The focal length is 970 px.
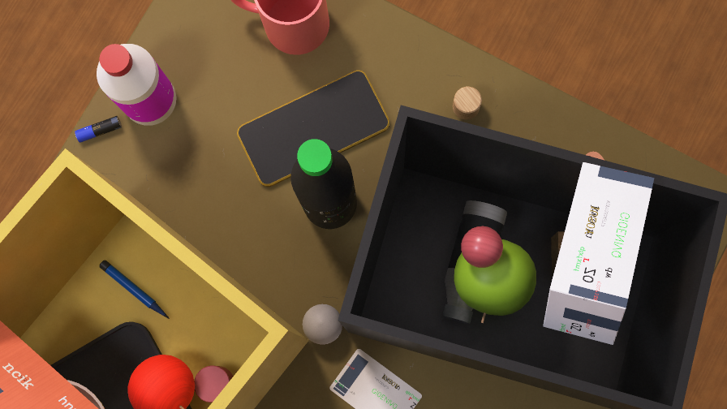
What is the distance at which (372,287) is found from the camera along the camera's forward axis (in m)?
1.06

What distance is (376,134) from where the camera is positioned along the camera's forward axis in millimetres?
1090

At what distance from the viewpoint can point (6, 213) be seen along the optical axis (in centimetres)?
201.7

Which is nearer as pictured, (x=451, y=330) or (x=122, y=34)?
(x=451, y=330)

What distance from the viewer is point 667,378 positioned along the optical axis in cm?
85.8

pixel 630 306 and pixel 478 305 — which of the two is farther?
pixel 630 306

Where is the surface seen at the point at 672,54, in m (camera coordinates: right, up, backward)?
(0.646, 0.313, -2.039)

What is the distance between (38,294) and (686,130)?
4.697 ft

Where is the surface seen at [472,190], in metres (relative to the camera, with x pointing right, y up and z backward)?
(0.121, 0.016, -1.079)

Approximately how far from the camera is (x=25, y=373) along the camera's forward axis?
893mm

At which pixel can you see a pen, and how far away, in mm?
(131,287), 1060 mm

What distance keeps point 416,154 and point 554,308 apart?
9.88 inches

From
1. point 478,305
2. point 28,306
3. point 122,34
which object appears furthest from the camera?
point 122,34

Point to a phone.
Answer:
(311, 116)

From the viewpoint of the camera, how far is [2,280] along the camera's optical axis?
0.92 meters

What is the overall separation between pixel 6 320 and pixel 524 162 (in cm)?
54.5

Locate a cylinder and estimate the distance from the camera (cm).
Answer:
(211, 382), 101.7 cm

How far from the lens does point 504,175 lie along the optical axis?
985 millimetres

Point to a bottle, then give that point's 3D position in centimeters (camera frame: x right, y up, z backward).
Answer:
(135, 83), at (-23.2, 12.3, -99.6)

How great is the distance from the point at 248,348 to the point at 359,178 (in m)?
0.22

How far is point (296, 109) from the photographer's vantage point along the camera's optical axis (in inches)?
43.13
